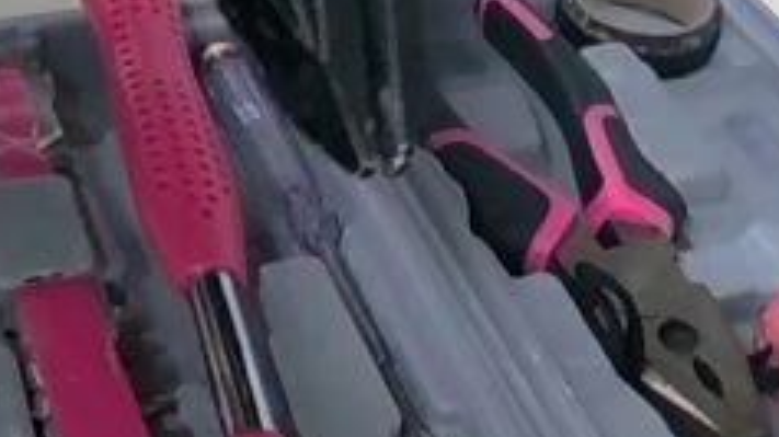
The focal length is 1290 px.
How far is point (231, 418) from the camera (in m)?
0.236
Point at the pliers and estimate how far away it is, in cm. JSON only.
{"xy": [609, 238], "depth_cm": 28.2}
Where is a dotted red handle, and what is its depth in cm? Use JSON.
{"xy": [179, 169], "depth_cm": 27.5}
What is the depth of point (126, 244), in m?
0.274
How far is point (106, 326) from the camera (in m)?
0.254
